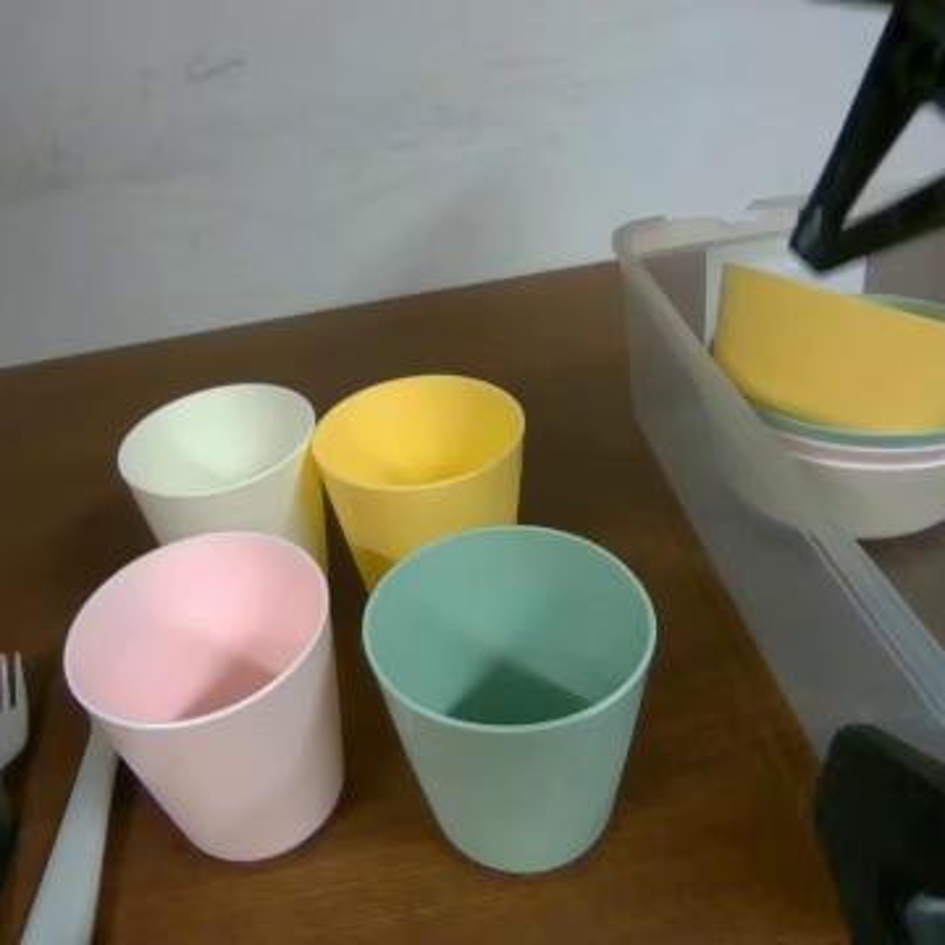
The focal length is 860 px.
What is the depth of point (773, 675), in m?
0.30
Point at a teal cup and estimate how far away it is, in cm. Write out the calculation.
Position in the image: (510, 612)
Edges: (469, 532), (593, 841)
Size in the image = sqrt((593 - 469)^2 + (841 - 532)^2) = 333 px
Actual size ≈ 9.7 cm
Depth = focal length * actual size / size in the image = 860 * 9.7 / 333 = 25.1 cm
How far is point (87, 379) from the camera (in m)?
0.57
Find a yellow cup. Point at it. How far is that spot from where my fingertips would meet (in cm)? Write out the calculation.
Where the fingertips would meet: pixel (414, 776), depth ≈ 9.5 cm
Yellow cup: pixel (423, 437), depth ≈ 34.6 cm
Ahead = object depth - fingertip depth = 34.6 - 9.5 = 25.1 cm
Right of the fingertips ≈ 0.1 cm
Down from the fingertips ≈ -4.9 cm
Total distance = sqrt(ahead^2 + right^2 + down^2) = sqrt(25.1^2 + 0.1^2 + (-4.9)^2) = 25.6 cm
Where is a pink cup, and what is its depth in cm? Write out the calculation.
Position in the image: (200, 678)
Edges: (188, 538), (218, 857)
Size in the image = sqrt((218 - 188)^2 + (857 - 538)^2) = 320 px
Actual size ≈ 9.8 cm
Depth = focal length * actual size / size in the image = 860 * 9.8 / 320 = 26.3 cm
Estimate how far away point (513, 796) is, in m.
0.22
